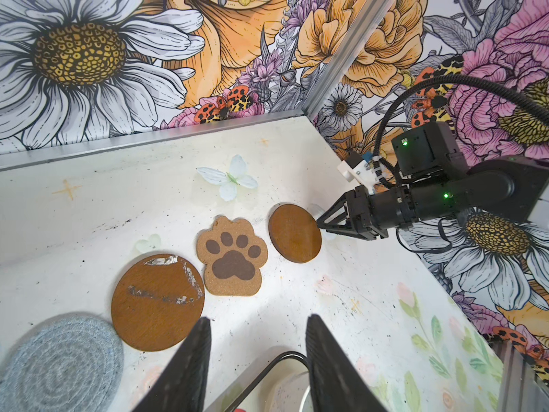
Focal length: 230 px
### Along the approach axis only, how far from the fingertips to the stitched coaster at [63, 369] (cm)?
7.8

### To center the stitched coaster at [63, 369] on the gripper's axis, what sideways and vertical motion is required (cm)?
19.8 left / 16.4 down

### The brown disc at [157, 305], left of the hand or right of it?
left

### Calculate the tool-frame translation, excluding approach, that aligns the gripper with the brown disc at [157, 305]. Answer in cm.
12.7 left / 15.5 down

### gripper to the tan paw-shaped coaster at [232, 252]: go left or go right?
left

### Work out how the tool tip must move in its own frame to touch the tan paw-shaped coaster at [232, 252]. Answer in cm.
4.0 left / 15.1 down / 23.5 forward

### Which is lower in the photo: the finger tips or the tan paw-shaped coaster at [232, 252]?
the finger tips

